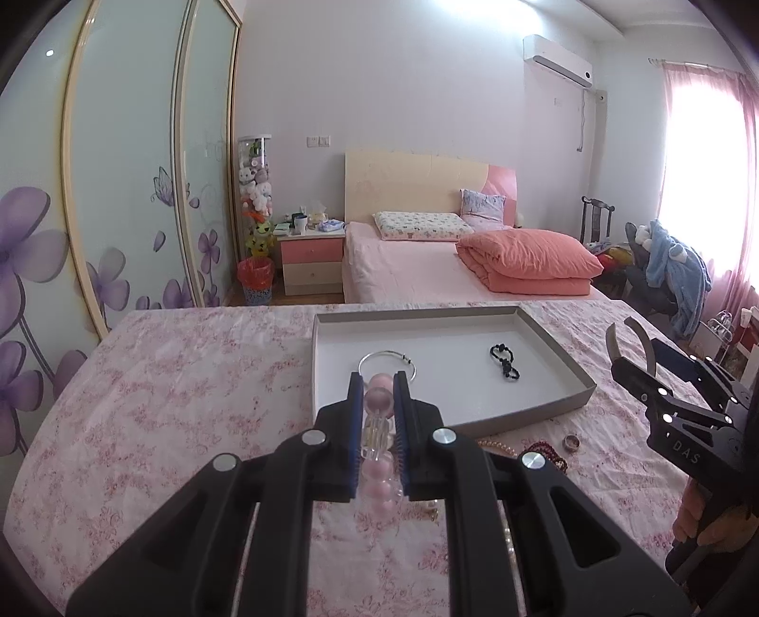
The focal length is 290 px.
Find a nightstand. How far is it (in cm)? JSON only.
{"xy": [312, 257], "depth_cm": 198.7}
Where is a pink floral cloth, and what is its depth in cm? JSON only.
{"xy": [178, 388], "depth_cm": 28.9}
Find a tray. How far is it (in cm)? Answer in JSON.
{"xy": [449, 343], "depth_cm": 40.1}
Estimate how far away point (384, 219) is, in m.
1.957
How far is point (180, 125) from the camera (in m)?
0.971
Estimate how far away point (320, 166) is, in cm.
200.5
